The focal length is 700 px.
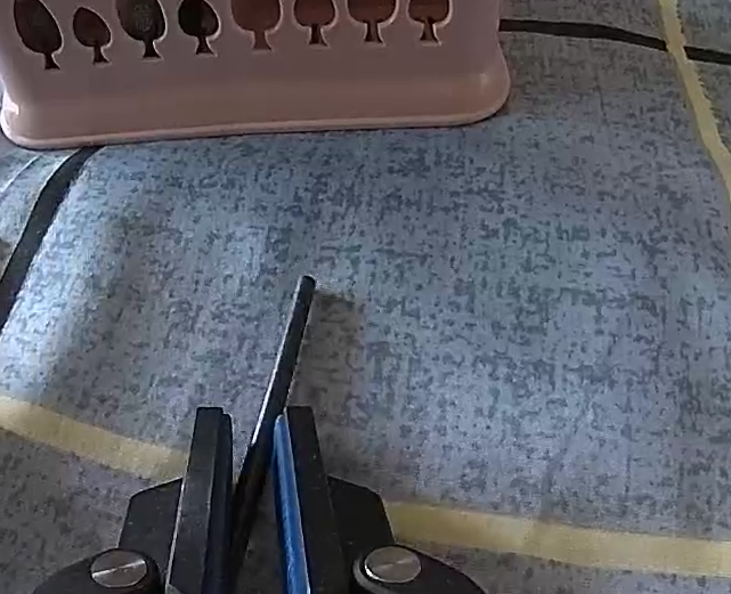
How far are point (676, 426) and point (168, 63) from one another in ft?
0.465

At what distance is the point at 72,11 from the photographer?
0.147 meters

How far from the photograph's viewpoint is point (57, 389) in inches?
5.14

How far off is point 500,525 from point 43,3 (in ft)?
0.492

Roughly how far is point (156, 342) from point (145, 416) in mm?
17

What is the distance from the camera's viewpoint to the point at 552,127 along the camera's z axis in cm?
17.3

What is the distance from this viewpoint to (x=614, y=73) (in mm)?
187

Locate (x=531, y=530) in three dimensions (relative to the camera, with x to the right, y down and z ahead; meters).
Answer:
(0.030, 0.041, 0.116)

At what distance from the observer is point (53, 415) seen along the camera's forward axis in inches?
5.00

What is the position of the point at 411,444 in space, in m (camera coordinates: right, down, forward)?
(0.009, 0.027, 0.126)

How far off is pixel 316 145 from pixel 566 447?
0.092m

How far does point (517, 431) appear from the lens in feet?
0.417

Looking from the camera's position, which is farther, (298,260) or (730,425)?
(298,260)

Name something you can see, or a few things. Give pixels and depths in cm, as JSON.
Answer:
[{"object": "checked cloth", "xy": [591, 346], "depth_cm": 13.7}]

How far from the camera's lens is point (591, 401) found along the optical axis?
13.0 centimetres

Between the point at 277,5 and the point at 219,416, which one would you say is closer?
the point at 219,416

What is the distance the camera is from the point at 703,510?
0.381 feet
